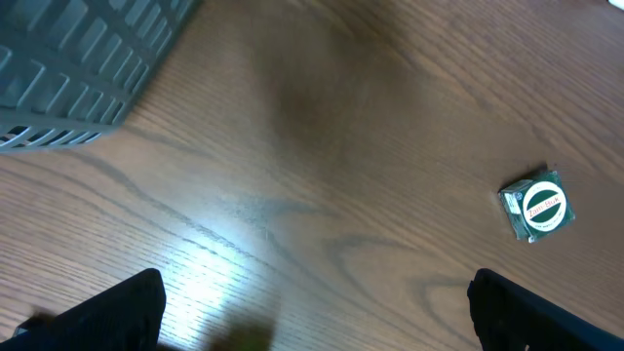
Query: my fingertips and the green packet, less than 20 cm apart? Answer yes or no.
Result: No.
